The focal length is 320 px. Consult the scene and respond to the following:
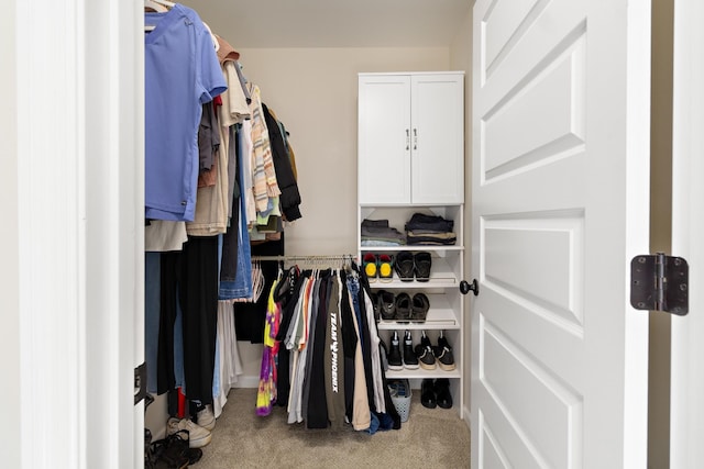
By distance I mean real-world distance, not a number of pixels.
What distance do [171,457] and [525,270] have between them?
1.83 m

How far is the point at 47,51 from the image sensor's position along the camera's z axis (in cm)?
38

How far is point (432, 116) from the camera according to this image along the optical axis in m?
2.03

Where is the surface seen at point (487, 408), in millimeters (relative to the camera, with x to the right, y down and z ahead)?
(450, 576, 1049)

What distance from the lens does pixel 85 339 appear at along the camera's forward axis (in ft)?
1.32

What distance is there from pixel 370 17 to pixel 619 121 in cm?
196

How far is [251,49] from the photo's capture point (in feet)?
7.84

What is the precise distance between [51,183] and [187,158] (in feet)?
2.00

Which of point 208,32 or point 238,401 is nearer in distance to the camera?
point 208,32

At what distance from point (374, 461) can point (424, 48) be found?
269 cm

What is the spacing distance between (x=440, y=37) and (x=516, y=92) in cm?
171

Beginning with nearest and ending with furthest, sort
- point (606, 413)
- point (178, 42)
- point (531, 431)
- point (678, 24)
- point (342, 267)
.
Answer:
1. point (678, 24)
2. point (606, 413)
3. point (531, 431)
4. point (178, 42)
5. point (342, 267)

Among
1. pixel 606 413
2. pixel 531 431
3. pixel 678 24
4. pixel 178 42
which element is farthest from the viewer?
pixel 178 42

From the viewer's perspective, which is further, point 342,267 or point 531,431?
point 342,267

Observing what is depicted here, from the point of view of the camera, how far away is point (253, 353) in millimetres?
2398

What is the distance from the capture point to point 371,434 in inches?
70.8

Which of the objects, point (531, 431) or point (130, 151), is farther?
point (531, 431)

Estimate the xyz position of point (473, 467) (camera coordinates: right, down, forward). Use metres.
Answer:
(0.46, 0.88, 1.19)

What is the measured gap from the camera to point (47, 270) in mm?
385

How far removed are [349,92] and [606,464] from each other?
2.40 meters

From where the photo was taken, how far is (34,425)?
15.1 inches

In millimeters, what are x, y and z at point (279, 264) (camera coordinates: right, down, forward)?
(-492, 203, 2164)

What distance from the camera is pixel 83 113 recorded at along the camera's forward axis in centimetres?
40
